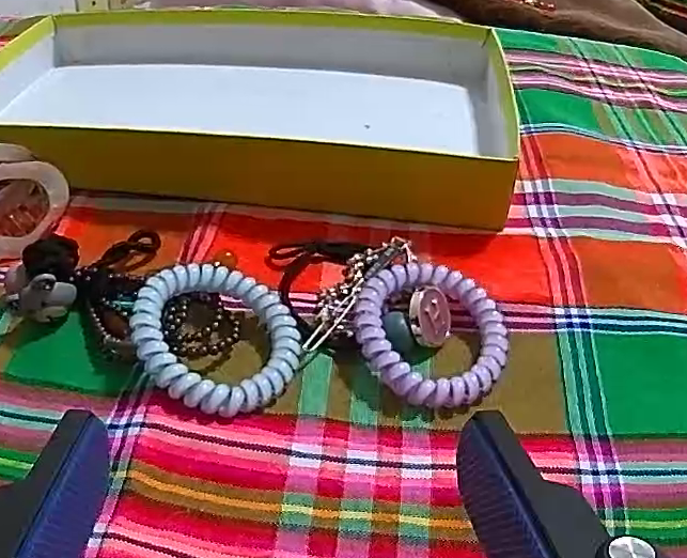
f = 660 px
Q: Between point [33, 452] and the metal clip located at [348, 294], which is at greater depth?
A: the metal clip located at [348, 294]
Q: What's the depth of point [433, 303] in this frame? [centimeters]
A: 22 centimeters
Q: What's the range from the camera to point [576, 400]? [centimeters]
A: 20 centimeters
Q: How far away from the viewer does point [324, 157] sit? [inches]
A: 10 inches
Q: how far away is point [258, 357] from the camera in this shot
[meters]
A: 0.21 meters
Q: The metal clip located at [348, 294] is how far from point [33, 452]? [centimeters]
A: 12 centimeters
